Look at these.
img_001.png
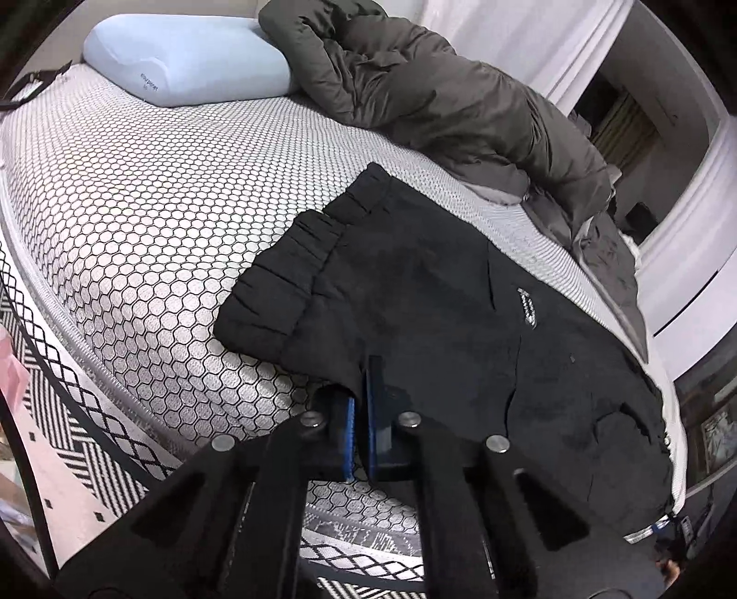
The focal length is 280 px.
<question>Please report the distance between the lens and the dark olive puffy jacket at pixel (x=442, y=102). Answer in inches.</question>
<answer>18.5 in.</answer>
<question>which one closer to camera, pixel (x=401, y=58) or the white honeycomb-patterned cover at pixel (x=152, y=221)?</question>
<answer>The white honeycomb-patterned cover at pixel (x=152, y=221).</answer>
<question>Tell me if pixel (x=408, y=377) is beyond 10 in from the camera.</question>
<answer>Nope.</answer>
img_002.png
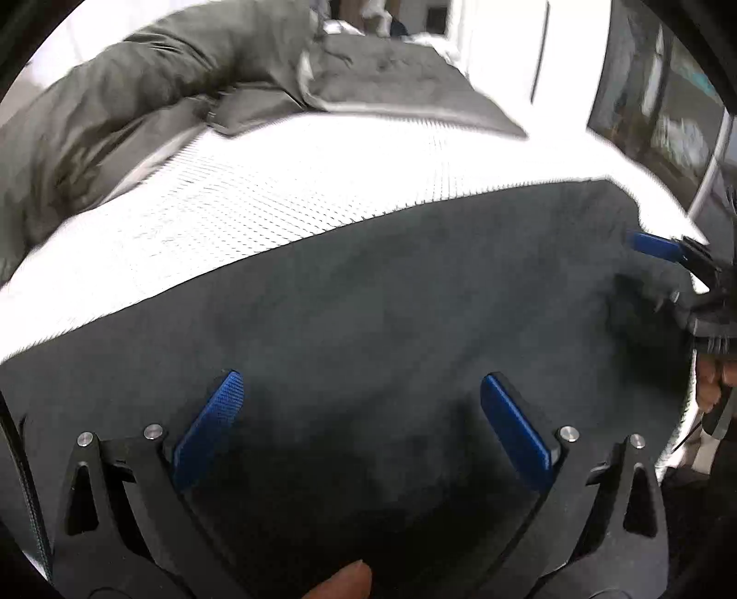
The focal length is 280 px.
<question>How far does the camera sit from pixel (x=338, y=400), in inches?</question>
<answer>5.9 in.</answer>
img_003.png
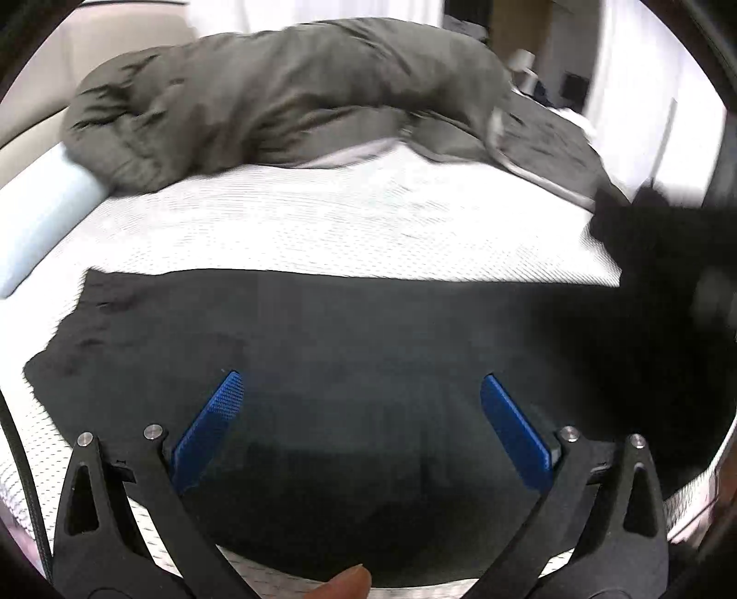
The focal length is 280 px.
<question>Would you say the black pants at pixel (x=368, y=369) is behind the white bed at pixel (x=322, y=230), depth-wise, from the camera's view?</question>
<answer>Nope.</answer>
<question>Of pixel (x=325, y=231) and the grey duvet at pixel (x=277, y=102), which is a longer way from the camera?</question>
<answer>The grey duvet at pixel (x=277, y=102).</answer>
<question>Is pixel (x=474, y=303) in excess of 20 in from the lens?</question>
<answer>Nope.</answer>
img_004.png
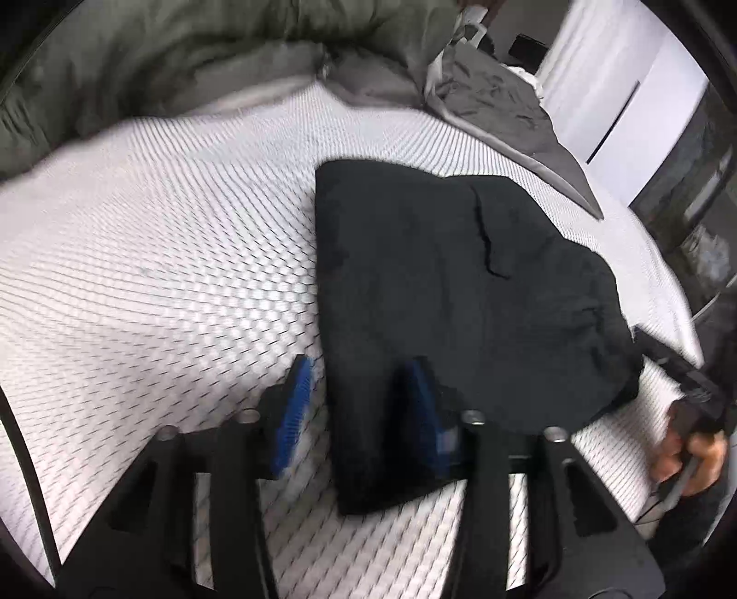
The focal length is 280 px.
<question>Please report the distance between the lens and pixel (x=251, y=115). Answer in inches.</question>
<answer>14.9 in.</answer>
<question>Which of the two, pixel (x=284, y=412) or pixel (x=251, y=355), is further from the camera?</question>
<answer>Pixel (x=251, y=355).</answer>
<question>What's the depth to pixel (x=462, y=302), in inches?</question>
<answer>8.1 in.</answer>
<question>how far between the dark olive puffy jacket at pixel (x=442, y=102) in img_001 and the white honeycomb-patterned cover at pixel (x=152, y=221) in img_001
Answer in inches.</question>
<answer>22.6 in.</answer>
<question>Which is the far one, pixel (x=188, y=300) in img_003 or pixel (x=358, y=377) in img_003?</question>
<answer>Pixel (x=188, y=300) in img_003.</answer>
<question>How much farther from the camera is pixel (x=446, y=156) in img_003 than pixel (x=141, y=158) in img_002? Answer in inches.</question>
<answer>6.8 in.</answer>
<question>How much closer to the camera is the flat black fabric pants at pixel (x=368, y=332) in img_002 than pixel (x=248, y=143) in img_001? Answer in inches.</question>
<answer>4.3 in.</answer>
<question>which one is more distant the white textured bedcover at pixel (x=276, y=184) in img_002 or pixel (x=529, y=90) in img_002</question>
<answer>Pixel (x=529, y=90) in img_002.</answer>
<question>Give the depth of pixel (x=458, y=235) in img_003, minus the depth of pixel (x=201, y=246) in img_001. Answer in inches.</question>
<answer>6.8 in.</answer>
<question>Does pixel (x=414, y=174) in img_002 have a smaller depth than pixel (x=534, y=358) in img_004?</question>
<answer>Nope.</answer>
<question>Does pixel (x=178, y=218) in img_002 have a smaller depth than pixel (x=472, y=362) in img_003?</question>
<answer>Nope.</answer>
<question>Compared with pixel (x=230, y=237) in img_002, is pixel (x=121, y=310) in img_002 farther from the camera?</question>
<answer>Nope.</answer>
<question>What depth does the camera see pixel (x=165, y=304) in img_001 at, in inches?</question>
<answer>5.3 in.</answer>
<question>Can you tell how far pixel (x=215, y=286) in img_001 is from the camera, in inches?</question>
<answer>6.2 in.</answer>
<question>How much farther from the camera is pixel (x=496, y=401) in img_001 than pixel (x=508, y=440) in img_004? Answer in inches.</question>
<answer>5.8 in.</answer>
